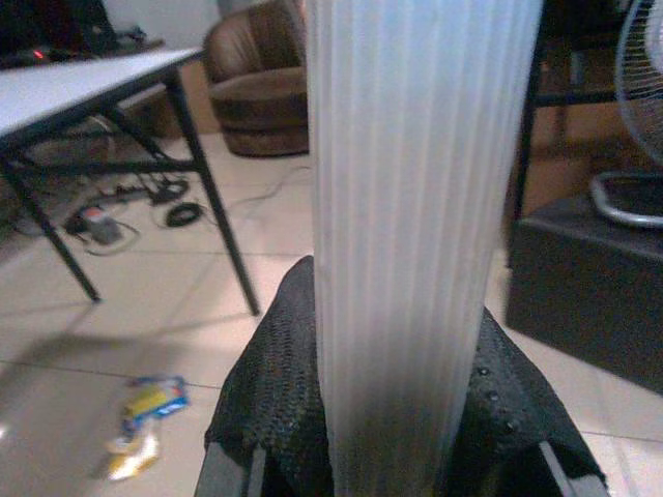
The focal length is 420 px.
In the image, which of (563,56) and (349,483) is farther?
(563,56)

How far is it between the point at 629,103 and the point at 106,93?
0.87m

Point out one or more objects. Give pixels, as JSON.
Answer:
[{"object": "ribbed pole", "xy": [414, 207]}]

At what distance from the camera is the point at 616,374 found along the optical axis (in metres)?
0.85

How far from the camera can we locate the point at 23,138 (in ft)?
1.80

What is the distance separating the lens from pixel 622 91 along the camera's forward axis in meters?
0.70

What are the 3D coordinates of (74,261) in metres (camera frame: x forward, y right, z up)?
(1.216, -0.763, -0.046)

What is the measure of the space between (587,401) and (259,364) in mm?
960

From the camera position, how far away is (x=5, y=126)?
1.756 feet

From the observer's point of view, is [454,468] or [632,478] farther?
[632,478]

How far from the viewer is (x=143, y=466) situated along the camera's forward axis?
82.6 centimetres

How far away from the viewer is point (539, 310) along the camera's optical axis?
908 mm

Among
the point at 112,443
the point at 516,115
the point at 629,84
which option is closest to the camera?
the point at 516,115

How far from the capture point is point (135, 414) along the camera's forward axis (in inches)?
35.74

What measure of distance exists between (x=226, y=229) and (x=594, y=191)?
2.632 feet

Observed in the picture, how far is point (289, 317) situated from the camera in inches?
2.67

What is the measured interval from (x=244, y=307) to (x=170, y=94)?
597 mm

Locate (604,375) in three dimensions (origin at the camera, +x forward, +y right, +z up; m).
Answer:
(0.861, 0.558, -0.269)
